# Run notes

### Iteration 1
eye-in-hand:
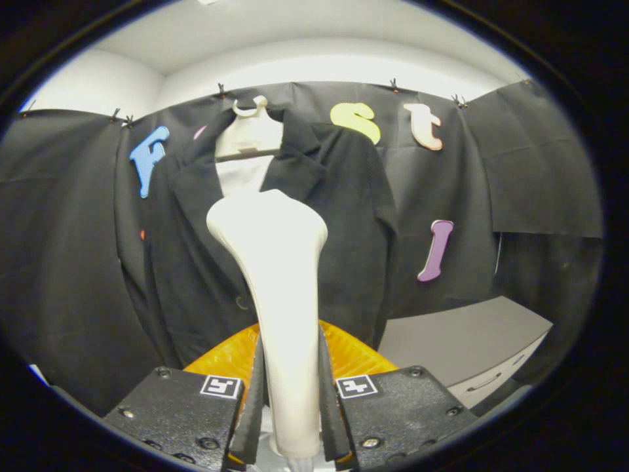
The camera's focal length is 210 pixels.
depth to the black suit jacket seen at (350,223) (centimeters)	28.7
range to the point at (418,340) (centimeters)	38.2

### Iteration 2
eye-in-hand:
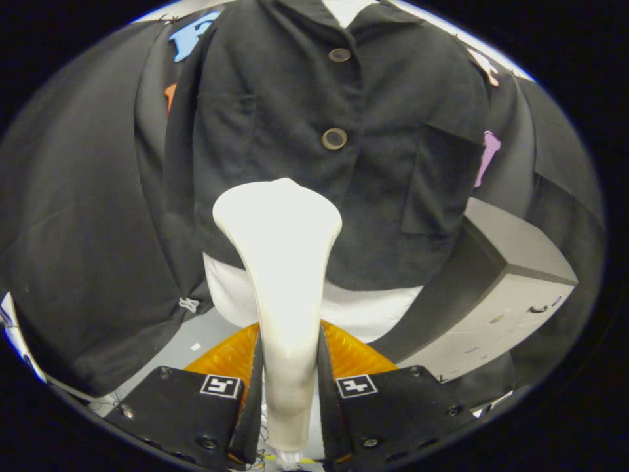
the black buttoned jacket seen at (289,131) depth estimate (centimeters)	18.5
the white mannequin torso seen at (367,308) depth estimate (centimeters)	31.2
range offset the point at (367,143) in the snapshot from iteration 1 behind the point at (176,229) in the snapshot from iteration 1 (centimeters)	4.5
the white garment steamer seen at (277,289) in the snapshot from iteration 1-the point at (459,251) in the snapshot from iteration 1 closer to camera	white garment steamer seen at (277,289) in the snapshot from iteration 1
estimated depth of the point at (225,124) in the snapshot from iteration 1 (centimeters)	29.8
